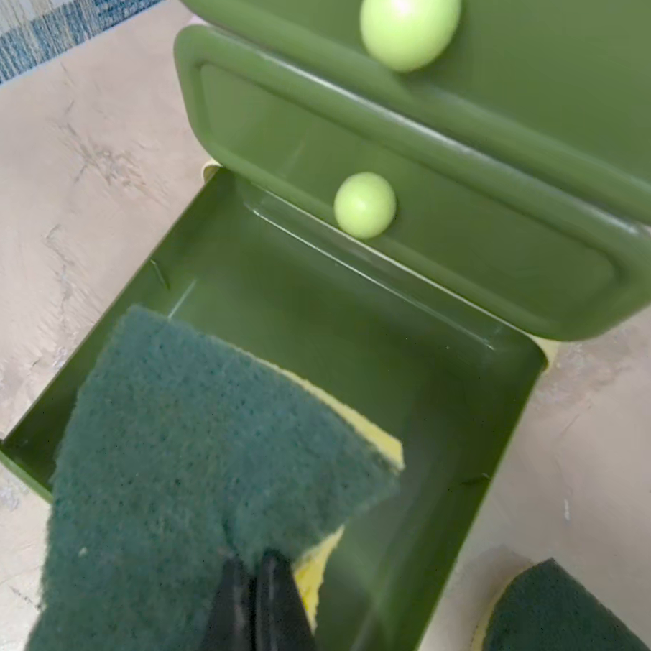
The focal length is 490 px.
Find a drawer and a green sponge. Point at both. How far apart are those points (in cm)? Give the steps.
Drawer: pixel (524, 249), depth ≈ 17.0 cm
Green sponge: pixel (208, 462), depth ≈ 10.7 cm
Gap in the image plane ≈ 11.8 cm
Depth gap = 17.0 − 10.7 = 6.3 cm
Distance = √(gap in the image plane² + depth gap²) = √(11.8² + 6.3²) = 13.4 cm
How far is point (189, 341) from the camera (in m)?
0.117
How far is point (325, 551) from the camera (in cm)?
10.1
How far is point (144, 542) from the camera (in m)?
0.106
